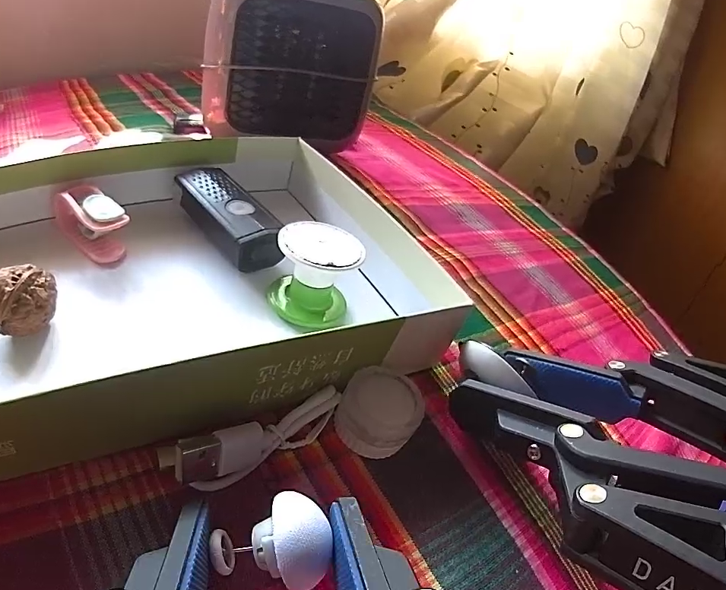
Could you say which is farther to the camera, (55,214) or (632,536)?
(55,214)

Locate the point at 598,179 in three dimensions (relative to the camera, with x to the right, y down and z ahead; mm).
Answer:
(462, -242, 816)

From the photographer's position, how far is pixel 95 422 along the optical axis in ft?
0.340

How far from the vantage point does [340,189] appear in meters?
0.231

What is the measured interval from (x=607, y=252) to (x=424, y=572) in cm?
97.2

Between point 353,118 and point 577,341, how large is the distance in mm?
205

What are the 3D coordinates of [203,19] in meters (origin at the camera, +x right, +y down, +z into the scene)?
(-0.164, -0.339, 0.468)

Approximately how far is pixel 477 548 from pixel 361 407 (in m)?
0.062

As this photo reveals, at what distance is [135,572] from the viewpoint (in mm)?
71

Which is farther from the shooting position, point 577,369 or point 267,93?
point 267,93

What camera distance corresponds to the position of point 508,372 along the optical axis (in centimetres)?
15.6

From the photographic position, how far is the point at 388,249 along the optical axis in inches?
8.27

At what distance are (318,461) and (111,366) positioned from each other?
78 millimetres

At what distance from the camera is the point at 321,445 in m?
0.147

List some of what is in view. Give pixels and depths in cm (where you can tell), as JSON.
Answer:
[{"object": "white knob", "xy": [298, 541], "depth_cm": 9.4}, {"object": "white cable", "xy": [238, 447]}, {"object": "round cap", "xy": [378, 411], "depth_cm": 14.7}]

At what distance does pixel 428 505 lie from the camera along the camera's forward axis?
143mm

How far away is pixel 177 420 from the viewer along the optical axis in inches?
4.83

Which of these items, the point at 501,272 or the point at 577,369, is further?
the point at 501,272
